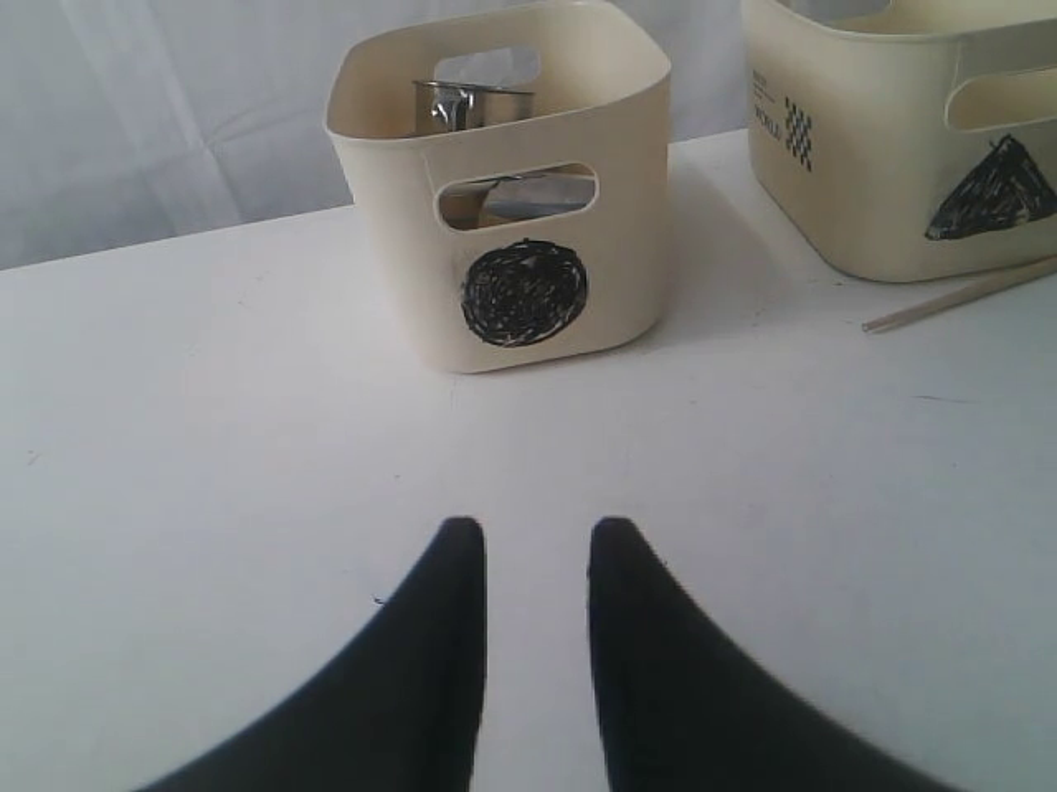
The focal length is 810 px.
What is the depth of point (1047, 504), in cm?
33.9
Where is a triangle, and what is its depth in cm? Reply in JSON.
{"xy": [1003, 193], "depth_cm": 44.3}
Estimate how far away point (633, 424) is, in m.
0.420
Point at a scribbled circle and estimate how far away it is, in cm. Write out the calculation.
Location: (526, 287)
Edge pixels: (464, 315), (586, 272)
Span in the image = √((586 - 464)² + (315 - 272)²) = 129 px
True span ≈ 6.9 cm
Depth = focal length · true span / span in the image = 810 · 6.9 / 129 = 43.3 cm
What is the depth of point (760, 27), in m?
0.531
